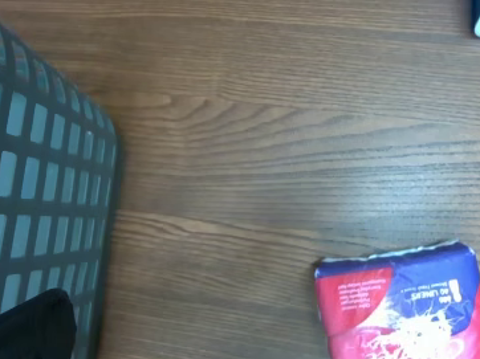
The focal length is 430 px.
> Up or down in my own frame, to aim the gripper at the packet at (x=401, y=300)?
down
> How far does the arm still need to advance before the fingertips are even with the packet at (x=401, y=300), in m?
0.190 m
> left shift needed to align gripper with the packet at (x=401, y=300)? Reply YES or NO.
NO
